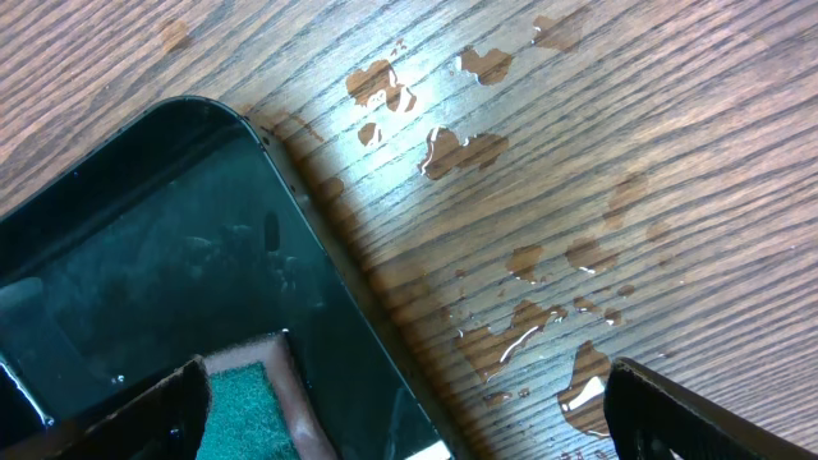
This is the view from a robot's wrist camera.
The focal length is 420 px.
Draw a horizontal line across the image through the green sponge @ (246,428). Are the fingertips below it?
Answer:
no
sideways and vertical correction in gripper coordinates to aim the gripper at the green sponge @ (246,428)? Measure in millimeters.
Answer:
left: 61 mm, down: 64 mm
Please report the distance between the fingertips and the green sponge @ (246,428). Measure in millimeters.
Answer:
97 mm
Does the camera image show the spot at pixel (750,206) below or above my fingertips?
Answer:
above
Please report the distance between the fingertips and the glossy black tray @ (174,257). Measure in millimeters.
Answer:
132 mm
